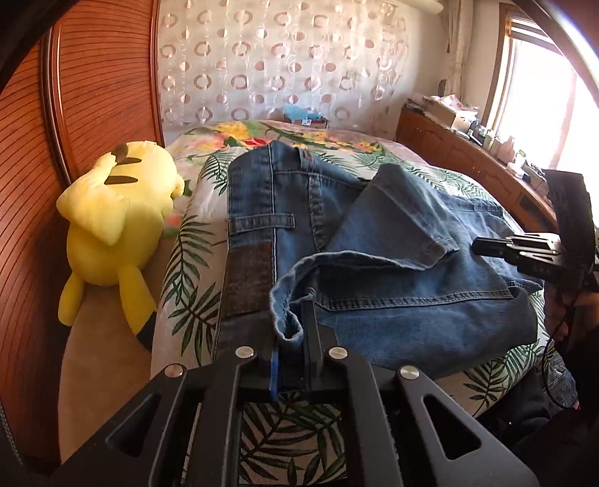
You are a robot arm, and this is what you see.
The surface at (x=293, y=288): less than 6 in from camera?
yes
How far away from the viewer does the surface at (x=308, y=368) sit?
2.8 in
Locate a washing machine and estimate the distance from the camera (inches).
not in the image
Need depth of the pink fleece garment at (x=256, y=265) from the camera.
pink fleece garment not visible
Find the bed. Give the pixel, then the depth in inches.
(x=187, y=285), 7.1 in
